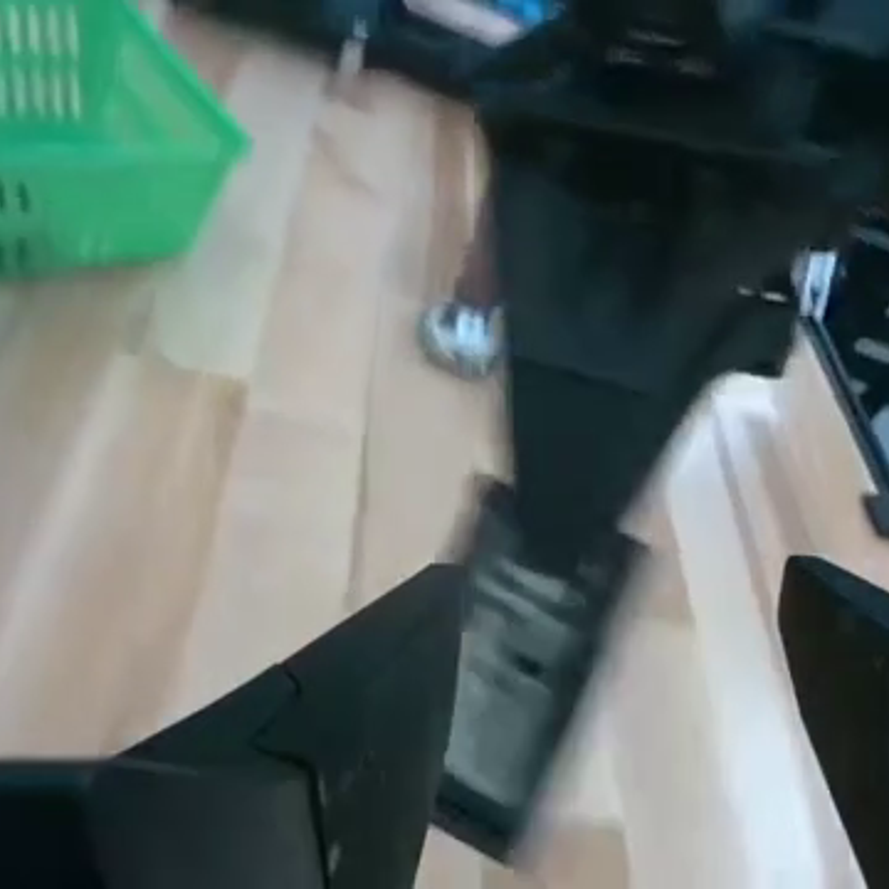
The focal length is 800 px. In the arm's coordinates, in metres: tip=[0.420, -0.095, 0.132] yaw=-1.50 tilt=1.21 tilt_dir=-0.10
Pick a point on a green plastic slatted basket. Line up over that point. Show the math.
Green plastic slatted basket: at (77, 183)
Spot straight below the gripper: (501, 748)
Gap right in the picture ≈ -0.143 m
Gap up in the picture ≈ 0.182 m
Picture right, in the arm's axes = (cos(yaw), sin(yaw)) = (cos(-1.50), sin(-1.50)) = (0.071, -0.997)
Picture up, in the arm's axes = (-sin(yaw), cos(yaw)) = (0.997, 0.071)
Move = gap right · picture right + gap up · picture up = -0.143 · (0.071, -0.997) + 0.182 · (0.997, 0.071) = (0.171, 0.155) m
Target = tip + move = (0.420, -0.095) + (0.171, 0.155) = (0.591, 0.060) m
Distance to move = √(0.171² + 0.155²) = 0.231 m
Lined up already (within 0.02 m)? 0.231 ≥ 0.02, so no
